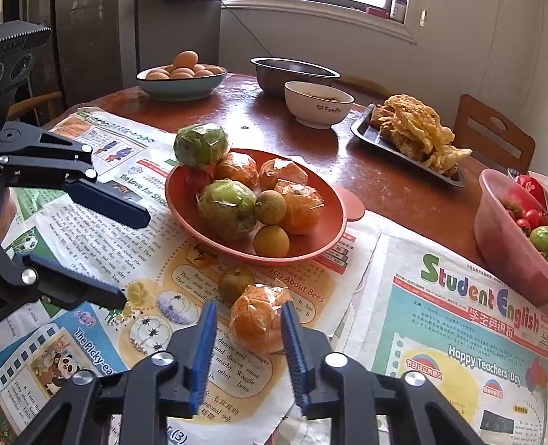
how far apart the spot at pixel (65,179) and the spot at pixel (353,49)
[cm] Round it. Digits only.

125

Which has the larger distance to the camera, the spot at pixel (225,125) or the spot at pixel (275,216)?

spot at pixel (225,125)

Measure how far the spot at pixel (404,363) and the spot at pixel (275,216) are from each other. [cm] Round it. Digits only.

14

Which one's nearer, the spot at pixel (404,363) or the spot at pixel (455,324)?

spot at pixel (404,363)

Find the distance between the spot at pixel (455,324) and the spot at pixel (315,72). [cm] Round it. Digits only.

58

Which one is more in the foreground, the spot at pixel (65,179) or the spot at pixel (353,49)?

spot at pixel (65,179)

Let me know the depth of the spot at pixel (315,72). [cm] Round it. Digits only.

55

